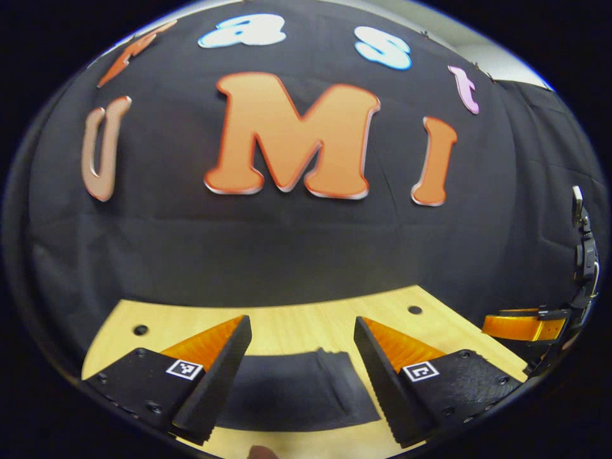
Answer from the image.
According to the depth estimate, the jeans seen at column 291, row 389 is 12.2 inches from the camera.
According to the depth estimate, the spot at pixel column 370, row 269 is 21.9 inches from the camera.
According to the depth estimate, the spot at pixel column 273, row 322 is 21.7 inches from the camera.
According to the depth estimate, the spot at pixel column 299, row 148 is 13.9 inches from the camera.
